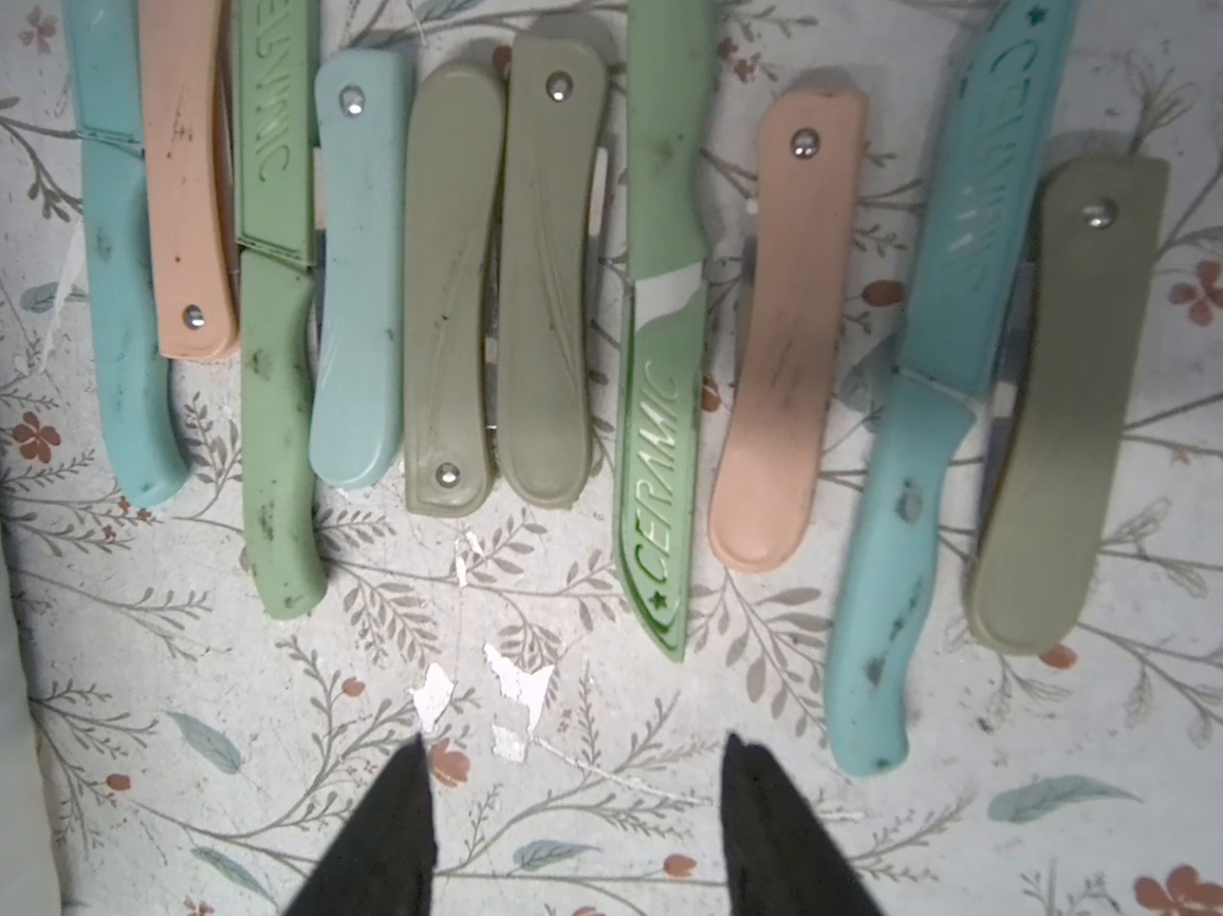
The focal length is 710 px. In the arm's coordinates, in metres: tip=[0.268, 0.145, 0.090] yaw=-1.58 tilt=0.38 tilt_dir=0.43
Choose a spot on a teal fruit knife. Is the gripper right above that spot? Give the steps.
Teal fruit knife: at (968, 245)
Going straight down, the gripper lands at: (650, 564)
Offset right in the picture ≈ 0.065 m
Offset up in the picture ≈ 0.071 m
Picture right, in the arm's axes = (cos(yaw), sin(yaw)) = (cos(-1.58), sin(-1.58)) = (-0.009, -1.000)
Picture up, in the arm's axes = (-sin(yaw), cos(yaw)) = (1.000, -0.009)
Move = offset right * picture right + offset up * picture up = 0.065 * (-0.009, -1.000) + 0.071 * (1.000, -0.009) = (0.070, -0.066) m
New position = tip + move = (0.268, 0.145) + (0.070, -0.066) = (0.338, 0.079) m
Length of the move = sqrt(0.070^2 + (-0.066)^2) = 0.096 m
Lined up (within 0.02 m)? 0.096 >= 0.02, so no
